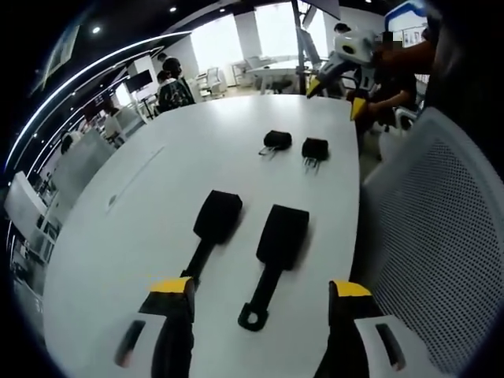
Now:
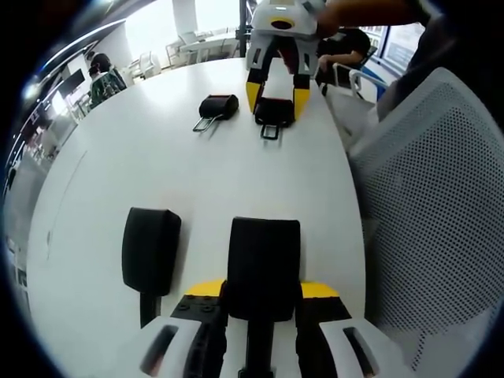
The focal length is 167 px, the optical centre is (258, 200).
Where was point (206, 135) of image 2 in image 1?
[267, 158]
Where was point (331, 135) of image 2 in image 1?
[354, 169]
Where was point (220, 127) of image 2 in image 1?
[276, 155]
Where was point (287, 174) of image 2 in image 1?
[315, 191]
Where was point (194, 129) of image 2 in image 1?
[259, 153]
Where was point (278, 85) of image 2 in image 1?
[324, 126]
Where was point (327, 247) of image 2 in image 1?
[330, 239]
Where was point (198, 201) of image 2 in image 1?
[255, 197]
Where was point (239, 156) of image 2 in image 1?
[286, 175]
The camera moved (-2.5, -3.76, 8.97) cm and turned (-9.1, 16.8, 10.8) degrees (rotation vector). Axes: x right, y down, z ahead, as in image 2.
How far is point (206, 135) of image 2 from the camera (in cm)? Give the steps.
Same point in image 1: (267, 158)
Lens distortion: too large to triangulate
Depth ≈ 20.3 cm
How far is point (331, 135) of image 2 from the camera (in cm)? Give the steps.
Same point in image 1: (354, 169)
Lens distortion: too large to triangulate
Depth ≈ 20.3 cm
